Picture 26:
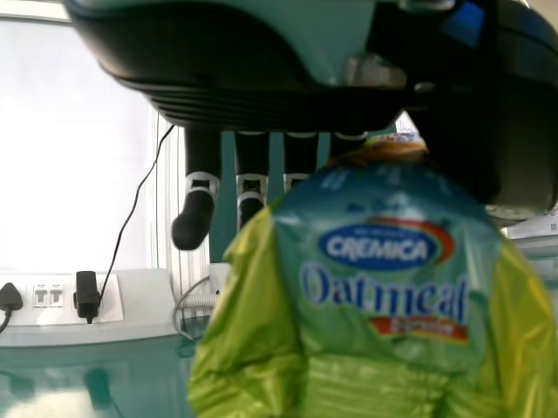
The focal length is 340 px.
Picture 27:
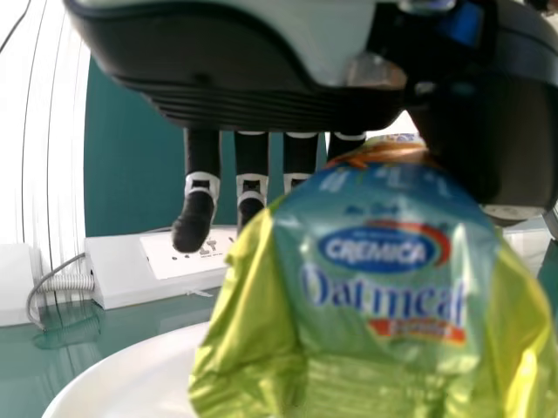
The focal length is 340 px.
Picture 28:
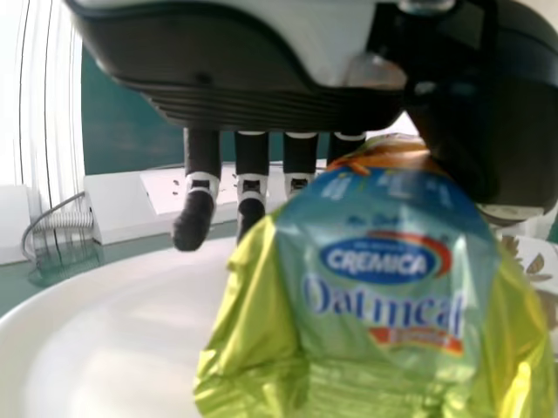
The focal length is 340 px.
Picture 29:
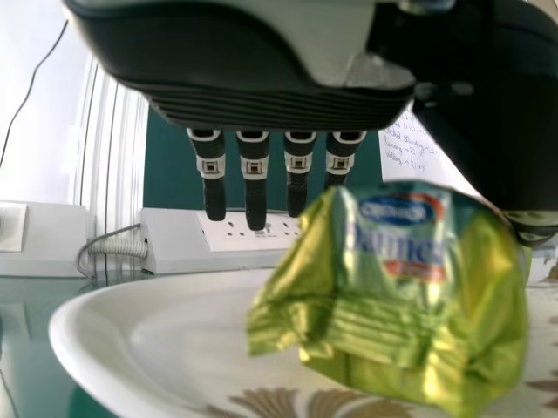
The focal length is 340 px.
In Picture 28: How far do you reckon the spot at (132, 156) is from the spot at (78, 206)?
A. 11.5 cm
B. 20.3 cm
A
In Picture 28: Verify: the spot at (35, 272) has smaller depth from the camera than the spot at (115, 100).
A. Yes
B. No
A
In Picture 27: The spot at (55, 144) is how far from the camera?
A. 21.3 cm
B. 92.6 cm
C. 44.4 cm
C
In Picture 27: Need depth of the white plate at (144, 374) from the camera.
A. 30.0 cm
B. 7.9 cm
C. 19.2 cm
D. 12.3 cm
C
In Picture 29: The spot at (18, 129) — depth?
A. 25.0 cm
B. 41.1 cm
B
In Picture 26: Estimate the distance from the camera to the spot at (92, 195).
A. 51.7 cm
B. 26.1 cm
A
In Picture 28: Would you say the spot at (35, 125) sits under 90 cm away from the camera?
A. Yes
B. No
A
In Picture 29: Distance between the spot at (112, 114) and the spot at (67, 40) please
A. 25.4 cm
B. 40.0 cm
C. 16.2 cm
C
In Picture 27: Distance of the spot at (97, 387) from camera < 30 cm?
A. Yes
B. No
A
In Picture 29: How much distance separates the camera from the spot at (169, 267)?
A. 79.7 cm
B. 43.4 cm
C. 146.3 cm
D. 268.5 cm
B
